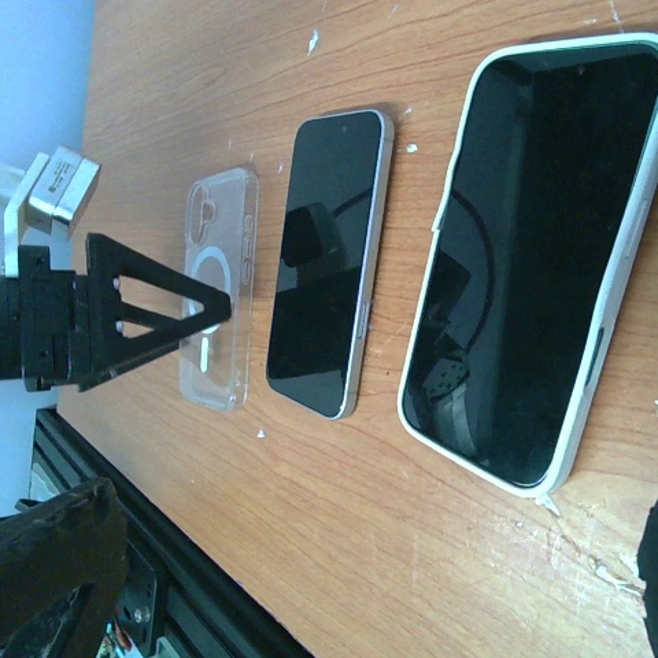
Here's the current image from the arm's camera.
[request] If one sentence says the white case at x=623, y=252 is not left of centre and another says the white case at x=623, y=252 is not right of centre, which sentence is correct, the first or the second?
[reply] the first
[request] Hit the white case at x=623, y=252 from its left side, as seen in the image: would it move toward the picture's middle?
[reply] no
